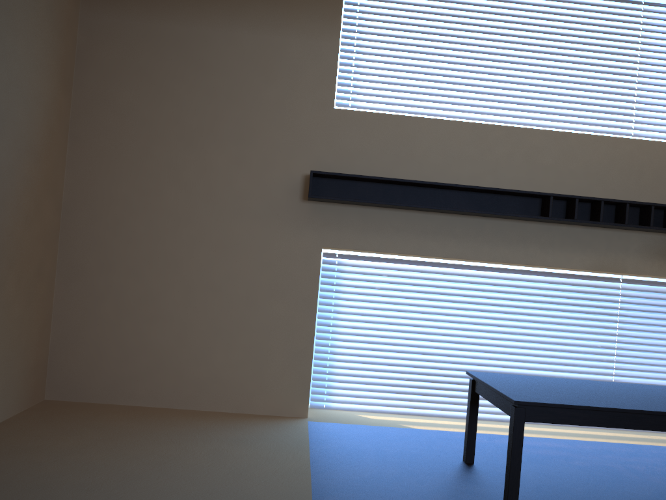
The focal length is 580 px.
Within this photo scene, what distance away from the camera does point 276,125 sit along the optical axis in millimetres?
4691

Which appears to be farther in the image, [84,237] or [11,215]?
[84,237]

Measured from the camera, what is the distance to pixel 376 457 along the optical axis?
12.6 feet

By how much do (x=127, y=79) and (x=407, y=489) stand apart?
3.71 meters

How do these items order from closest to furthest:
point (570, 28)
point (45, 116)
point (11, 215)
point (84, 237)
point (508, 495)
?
point (508, 495) → point (11, 215) → point (45, 116) → point (84, 237) → point (570, 28)

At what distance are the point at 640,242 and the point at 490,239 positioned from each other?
129 centimetres

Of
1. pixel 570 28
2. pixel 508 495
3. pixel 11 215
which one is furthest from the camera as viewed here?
pixel 570 28

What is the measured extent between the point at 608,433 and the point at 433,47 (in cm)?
373

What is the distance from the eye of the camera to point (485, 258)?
15.7ft

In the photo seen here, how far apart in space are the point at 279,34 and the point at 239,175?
3.93 feet

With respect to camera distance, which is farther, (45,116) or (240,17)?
(240,17)

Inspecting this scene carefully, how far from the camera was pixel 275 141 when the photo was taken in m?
4.69

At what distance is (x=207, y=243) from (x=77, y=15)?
2070 mm

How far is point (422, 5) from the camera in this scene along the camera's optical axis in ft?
16.8

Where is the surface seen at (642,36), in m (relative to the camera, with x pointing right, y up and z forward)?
(2.81, 2.07, 5.23)

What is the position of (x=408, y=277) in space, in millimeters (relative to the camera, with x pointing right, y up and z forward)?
(670, -104, 5096)

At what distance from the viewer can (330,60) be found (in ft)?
15.5

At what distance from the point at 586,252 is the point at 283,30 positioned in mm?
3107

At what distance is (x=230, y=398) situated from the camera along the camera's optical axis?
466 centimetres

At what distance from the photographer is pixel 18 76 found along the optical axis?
12.3ft

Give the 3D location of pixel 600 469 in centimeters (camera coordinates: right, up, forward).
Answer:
(185, -141, 398)

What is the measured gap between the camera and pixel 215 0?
4666 mm

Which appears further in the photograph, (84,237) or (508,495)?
(84,237)
